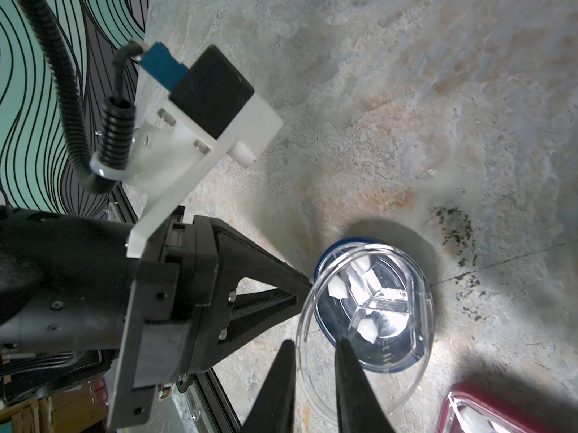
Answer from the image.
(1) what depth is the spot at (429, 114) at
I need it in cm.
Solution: I'd say 12.8cm.
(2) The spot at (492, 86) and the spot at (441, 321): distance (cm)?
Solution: It's about 11.5cm.
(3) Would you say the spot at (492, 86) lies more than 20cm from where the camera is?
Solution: No
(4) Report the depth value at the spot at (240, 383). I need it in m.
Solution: Looks like 0.263m.
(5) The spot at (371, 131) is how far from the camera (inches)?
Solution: Its depth is about 5.9in.
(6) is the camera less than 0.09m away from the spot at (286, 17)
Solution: No
